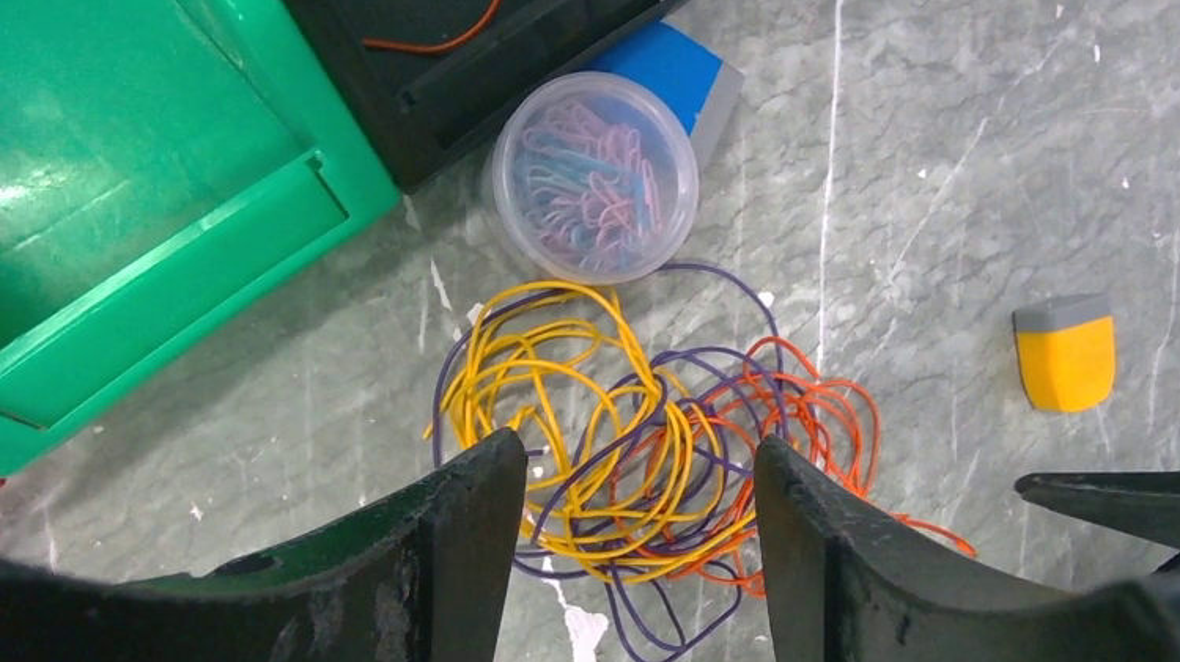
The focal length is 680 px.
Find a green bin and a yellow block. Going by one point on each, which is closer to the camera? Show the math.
Green bin: at (192, 172), depth ≈ 20.0 cm
Yellow block: at (1067, 357), depth ≈ 31.0 cm
Comparison: 20.0 < 31.0
Closer to the camera: green bin
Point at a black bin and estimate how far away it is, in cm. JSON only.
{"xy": [433, 102], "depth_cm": 18.4}
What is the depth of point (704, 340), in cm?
26.7
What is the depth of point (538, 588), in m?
0.25
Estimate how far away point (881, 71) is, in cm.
29.0
